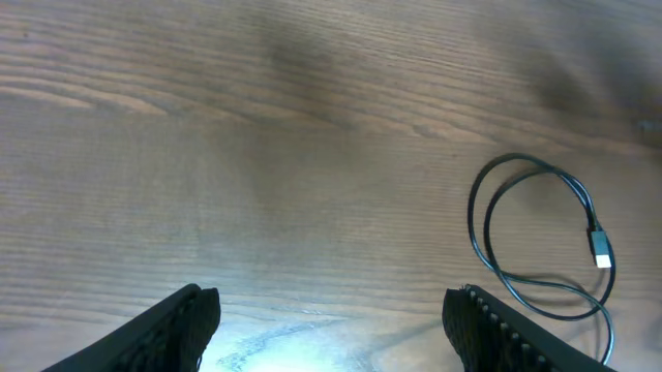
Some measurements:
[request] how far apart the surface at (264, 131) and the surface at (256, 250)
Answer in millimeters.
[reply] about 112mm
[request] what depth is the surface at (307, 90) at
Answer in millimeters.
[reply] about 337mm
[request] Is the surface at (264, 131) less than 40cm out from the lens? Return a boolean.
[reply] true
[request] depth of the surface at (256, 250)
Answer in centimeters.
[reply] about 30.2cm
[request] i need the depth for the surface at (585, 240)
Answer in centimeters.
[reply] about 37.5cm
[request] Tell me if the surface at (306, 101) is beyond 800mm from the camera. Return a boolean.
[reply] false
